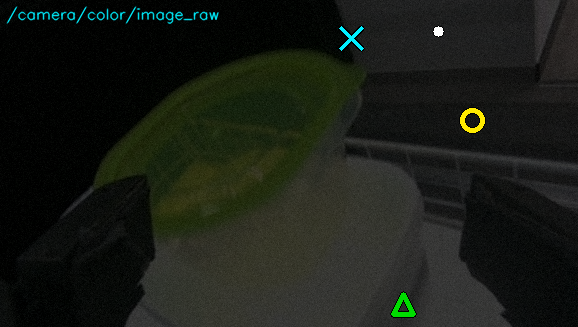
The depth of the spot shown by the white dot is 1.6 m.
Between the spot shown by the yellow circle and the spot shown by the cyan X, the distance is 0.7 m.
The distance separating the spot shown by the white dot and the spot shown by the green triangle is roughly 1.6 m.
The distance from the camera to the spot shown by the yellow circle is 1.5 m.
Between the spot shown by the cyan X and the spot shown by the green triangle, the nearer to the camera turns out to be the spot shown by the green triangle.
